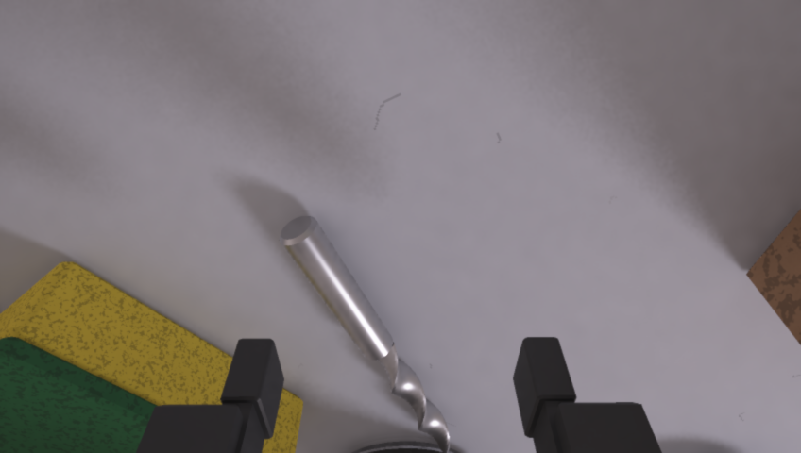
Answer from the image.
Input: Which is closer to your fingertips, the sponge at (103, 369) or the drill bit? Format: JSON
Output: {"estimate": "drill bit"}
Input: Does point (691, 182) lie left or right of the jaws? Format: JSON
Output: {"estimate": "right"}
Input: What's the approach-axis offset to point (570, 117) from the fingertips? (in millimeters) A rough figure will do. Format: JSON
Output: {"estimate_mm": 32}
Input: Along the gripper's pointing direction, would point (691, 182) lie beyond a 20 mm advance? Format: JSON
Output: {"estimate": true}
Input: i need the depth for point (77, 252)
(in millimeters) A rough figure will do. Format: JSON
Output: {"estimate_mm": 136}
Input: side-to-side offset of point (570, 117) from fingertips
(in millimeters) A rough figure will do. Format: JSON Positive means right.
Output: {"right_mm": 39}
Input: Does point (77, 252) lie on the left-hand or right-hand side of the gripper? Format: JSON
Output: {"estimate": "left"}
